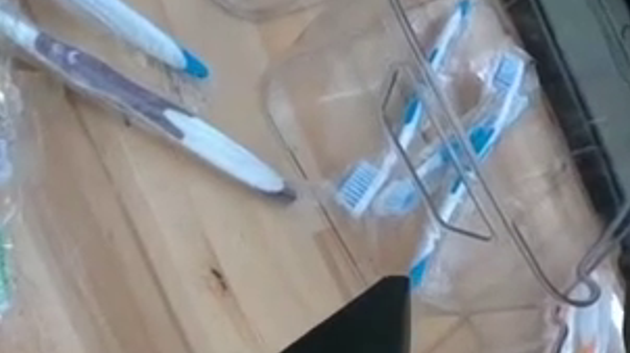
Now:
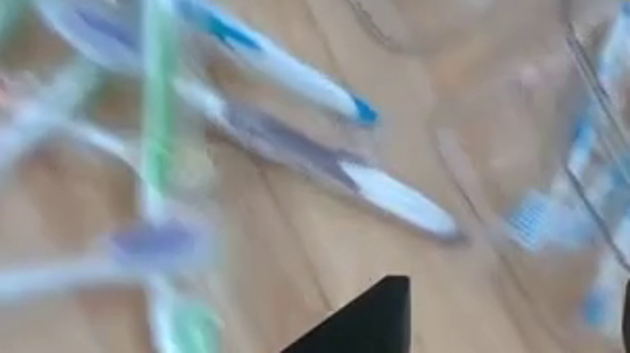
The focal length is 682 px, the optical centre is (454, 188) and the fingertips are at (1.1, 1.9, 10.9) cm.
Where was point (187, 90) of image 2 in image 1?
out of view
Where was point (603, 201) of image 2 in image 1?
[430, 176]
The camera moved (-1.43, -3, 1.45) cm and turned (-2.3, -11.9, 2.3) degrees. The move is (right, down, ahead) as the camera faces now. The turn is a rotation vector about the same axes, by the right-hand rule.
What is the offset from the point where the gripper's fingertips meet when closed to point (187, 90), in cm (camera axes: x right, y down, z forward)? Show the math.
In image 1: out of view, so can't triangulate
Depth ≈ 24.7 cm
Right of the camera = (x - centre x) * depth / focal length = (187 - 454) * 24.7 / 682 = -9.7 cm
Down from the camera = (y - centre y) * depth / focal length = (90 - 188) * 24.7 / 682 = -3.5 cm
Offset = (right, down, depth) - fingertips = (-9.7, -3.5, 24.7) - (1.1, 1.9, 10.9) = (-10.8, -5.4, 13.8) cm
Is that point where the fingertips would close? no
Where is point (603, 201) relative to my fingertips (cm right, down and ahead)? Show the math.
In image 1: (430, 176)
Lens distortion: small
With the camera's turn undone = (430, 176) rotated by (2.3, 11.9, -2.3) degrees = (572, 146)
Parallax in y = 146 - 201 = -55 px
Pixels from centre = 146 - 188 = -42 px
Depth = (focal length * move down - pixels from centre * move ahead) / parallax = (682 * (-3) - (-42) * 1.45) / (-55) = (-2046 - (-60.9)) / (-55) = -1985.1 / (-55) = 36.1 cm
Right of the camera = (x - centre x) * depth / focal length = (603 - 454) * 36.1 / 682 = 7.9 cm
Down from the camera = (y - centre y) * depth / focal length = (201 - 188) * 36.1 / 682 = 0.7 cm
Offset = (right, down, depth) - fingertips = (7.9, 0.7, 36.1) - (1.1, 1.9, 10.9) = (6.8, -1.2, 25.2) cm
Is that point where the fingertips would close? no
